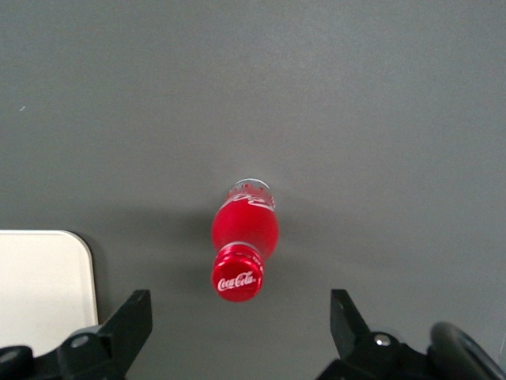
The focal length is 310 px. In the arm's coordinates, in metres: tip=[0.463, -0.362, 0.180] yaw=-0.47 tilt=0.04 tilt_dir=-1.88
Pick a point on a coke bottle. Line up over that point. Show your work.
Coke bottle: pixel (243, 239)
Where the gripper would land: (237, 295)
Offset right in the image ≈ 0.003 m
Offset up in the image ≈ 0.020 m
Image right, in the arm's axes = (cos(yaw), sin(yaw)) = (cos(-0.47), sin(-0.47)) = (0.892, -0.453)
Image up, in the arm's axes = (-sin(yaw), cos(yaw)) = (0.453, 0.892)
Move = offset right × image right + offset up × image up = 0.003 × (0.892, -0.453) + 0.020 × (0.453, 0.892) = (0.012, 0.016) m
Goal = tip + move = (0.463, -0.362) + (0.012, 0.016) = (0.475, -0.346) m
Distance to move = √(0.012² + 0.016²) = 0.02000 m
Lined up to begin with (within 0.02 m)? 0.02000 ≥ 0.02, so no
